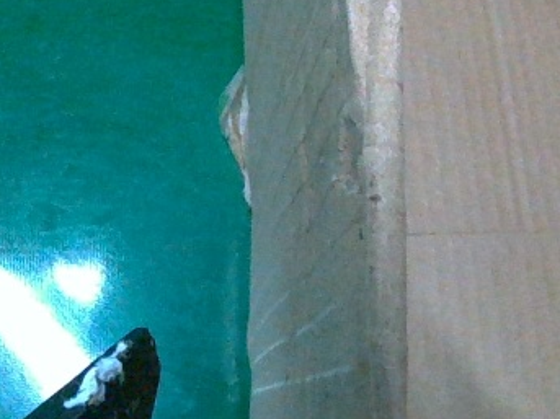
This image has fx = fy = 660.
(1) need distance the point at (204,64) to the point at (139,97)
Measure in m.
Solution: About 0.032 meters, straight-line.
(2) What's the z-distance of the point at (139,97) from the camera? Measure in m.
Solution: 0.293 meters from the camera.
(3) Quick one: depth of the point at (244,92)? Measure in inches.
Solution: 10.7 inches.
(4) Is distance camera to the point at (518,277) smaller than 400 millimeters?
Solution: yep
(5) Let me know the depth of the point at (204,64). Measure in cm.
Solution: It's 29.9 centimeters away.
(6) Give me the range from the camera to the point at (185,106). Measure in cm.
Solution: 29.3 centimeters.
